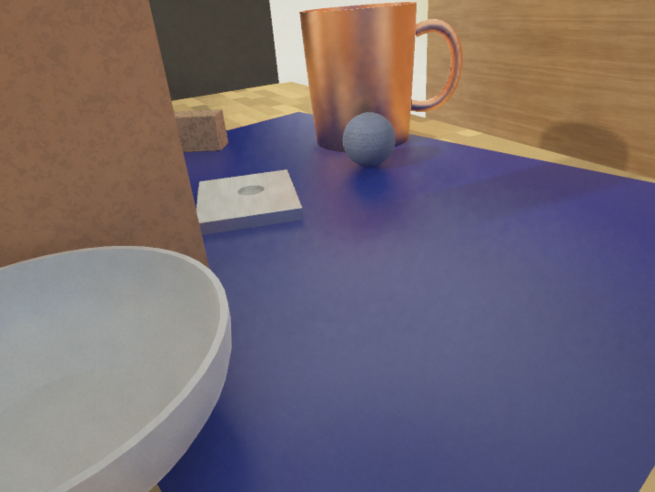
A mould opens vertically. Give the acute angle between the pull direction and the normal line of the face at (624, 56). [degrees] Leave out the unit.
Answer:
90
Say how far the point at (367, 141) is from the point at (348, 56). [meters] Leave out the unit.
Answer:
0.072
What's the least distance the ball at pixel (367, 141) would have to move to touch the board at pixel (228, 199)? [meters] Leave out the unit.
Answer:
0.047
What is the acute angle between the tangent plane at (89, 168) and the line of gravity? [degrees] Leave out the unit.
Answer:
0
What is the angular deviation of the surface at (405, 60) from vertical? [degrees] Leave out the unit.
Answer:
3
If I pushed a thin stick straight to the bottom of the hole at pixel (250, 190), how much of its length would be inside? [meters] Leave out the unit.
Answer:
0.003
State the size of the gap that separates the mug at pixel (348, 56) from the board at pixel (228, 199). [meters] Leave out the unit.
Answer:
0.071
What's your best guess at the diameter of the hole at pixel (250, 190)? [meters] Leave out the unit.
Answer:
0.018
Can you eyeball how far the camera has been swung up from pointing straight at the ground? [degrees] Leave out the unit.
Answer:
62
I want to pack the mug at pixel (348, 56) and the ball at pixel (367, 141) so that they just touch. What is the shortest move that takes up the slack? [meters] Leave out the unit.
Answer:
0.012
